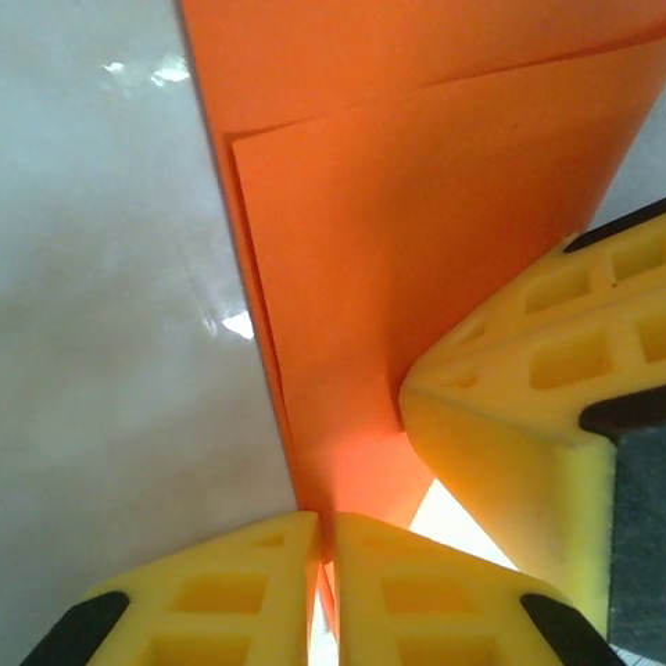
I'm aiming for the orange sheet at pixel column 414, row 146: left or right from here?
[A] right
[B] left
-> A
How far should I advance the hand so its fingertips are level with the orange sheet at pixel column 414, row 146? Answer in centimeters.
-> 1.0 cm.
